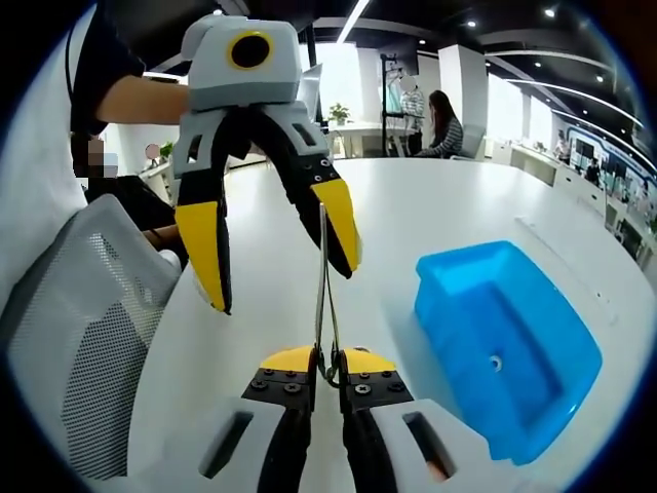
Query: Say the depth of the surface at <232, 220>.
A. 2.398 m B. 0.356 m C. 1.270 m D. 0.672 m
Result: B.
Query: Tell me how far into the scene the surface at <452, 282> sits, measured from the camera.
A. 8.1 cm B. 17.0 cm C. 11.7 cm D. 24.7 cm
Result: B.
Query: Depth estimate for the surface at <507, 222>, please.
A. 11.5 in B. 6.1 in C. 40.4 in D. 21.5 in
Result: A.
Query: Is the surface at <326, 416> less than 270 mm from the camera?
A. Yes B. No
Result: A.
